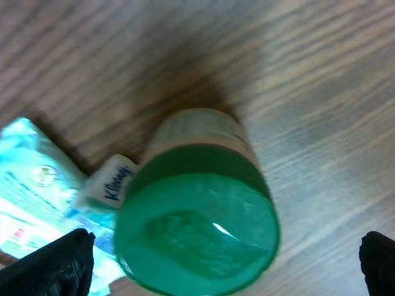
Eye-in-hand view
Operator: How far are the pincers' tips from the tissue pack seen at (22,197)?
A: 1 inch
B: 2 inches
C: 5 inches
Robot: C
